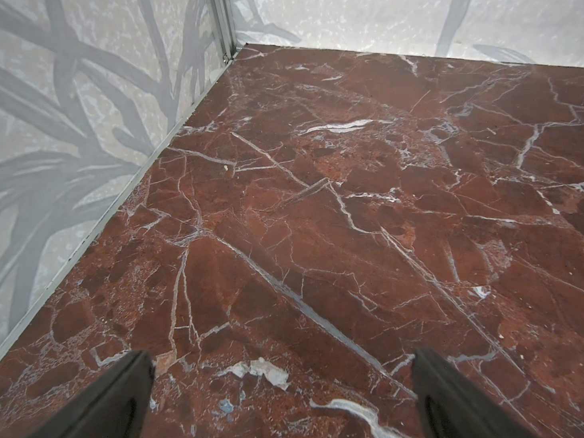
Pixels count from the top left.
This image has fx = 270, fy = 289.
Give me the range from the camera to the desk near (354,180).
0.304 m.
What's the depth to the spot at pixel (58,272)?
0.315 m.
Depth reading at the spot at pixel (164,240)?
0.275 m.
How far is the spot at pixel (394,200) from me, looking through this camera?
0.287 m.
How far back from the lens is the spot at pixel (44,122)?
0.271 m.
